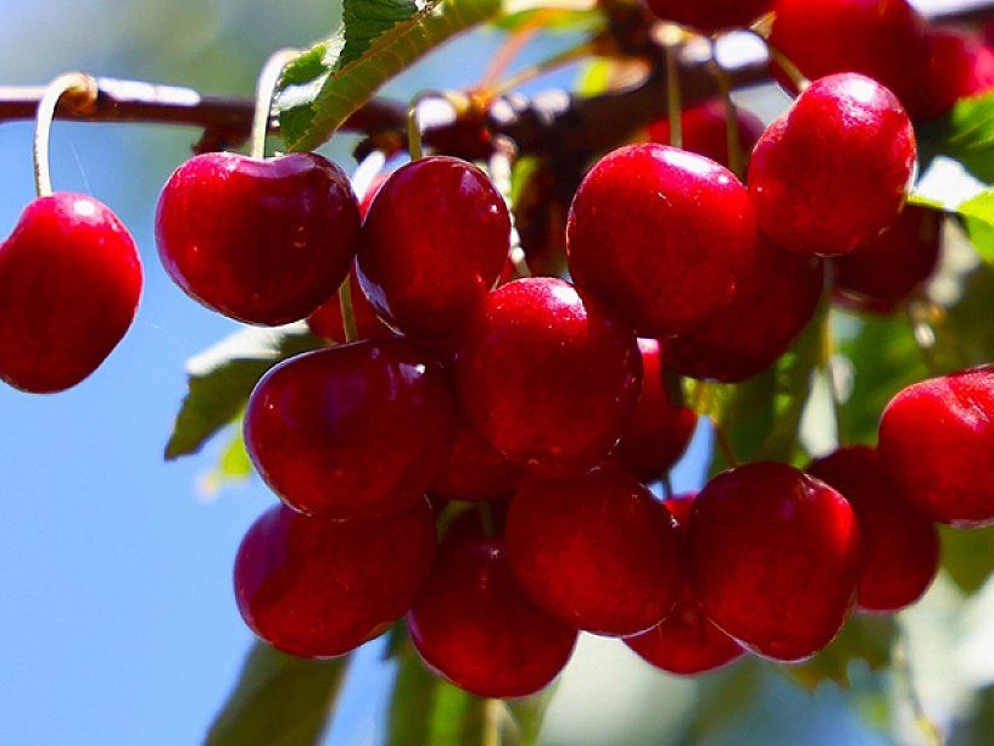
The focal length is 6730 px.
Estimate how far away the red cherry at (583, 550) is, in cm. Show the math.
Edges: (504, 548), (683, 548)
Real size ≈ 2.1 cm
Size in pixels = 683 - 504 = 179 px
Depth = focal length × real size / size in pixels = 6730 × 2.1 / 179 = 79.0 cm
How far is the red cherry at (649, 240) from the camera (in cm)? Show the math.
Edges: (659, 144), (659, 337)
Real size ≈ 2.2 cm
Size in pixels = 337 - 144 = 193 px
Depth = focal length × real size / size in pixels = 6730 × 2.2 / 193 = 76.7 cm
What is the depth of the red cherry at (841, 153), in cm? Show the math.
Edges: (832, 74), (831, 256)
Real size ≈ 2.1 cm
Size in pixels = √((832 - 831)² + (256 - 74)²) = 182 px
Depth = focal length × real size / size in pixels = 6730 × 2.1 / 182 = 77.7 cm
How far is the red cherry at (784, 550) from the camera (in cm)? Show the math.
Edges: (775, 461), (775, 661)
Real size ≈ 2.3 cm
Size in pixels = 661 - 461 = 200 px
Depth = focal length × real size / size in pixels = 6730 × 2.3 / 200 = 77.4 cm
